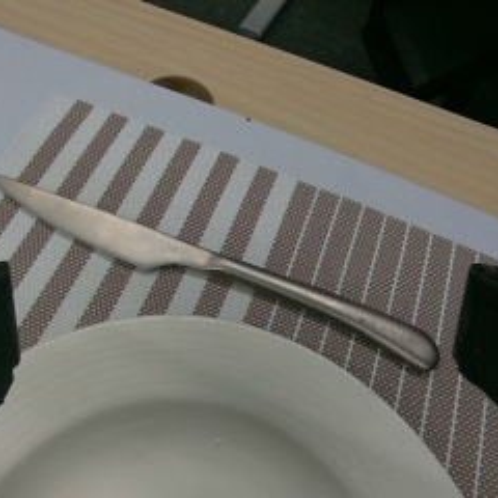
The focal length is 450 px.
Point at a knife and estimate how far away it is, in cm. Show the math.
Location: (131, 243)
Endpoints: (13, 199), (436, 353)
Size in the image = sqrt((436 - 13)^2 + (353 - 199)^2) = 450 px
Physical size ≈ 21.5 cm
Depth = focal length * physical size / size in the image = 450 * 21.5 / 450 = 21.5 cm
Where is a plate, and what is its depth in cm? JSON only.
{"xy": [162, 405], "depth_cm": 16.5}
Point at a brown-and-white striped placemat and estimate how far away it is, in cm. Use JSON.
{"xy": [96, 156], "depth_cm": 24.5}
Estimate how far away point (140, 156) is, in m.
0.247
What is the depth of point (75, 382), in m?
0.161
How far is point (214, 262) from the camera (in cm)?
21.6
